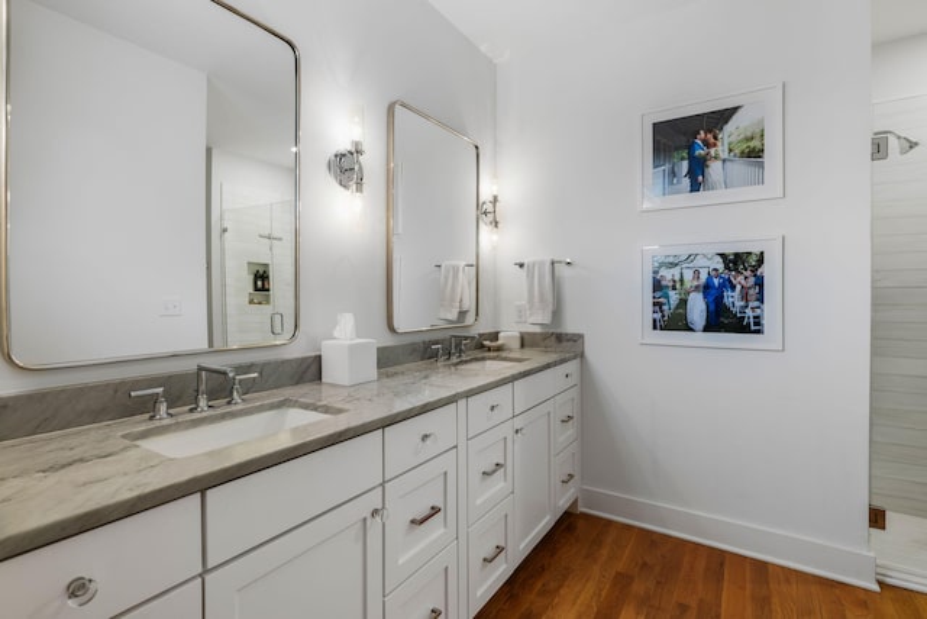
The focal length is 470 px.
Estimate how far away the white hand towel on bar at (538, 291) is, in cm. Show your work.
Edges: (538, 259), (540, 325)
True size ≈ 36.6 cm
Apparent size = sqrt((540 - 538)^2 + (325 - 259)^2) = 66 px
Distance from the camera = focal length * true size / apparent size = 470 * 36.6 / 66 = 260.6 cm
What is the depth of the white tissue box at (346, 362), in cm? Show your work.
Edges: (321, 361), (377, 361)
True size ≈ 20.4 cm
Apparent size = 377 - 321 = 56 px
Distance from the camera = focal length * true size / apparent size = 470 * 20.4 / 56 = 171.2 cm
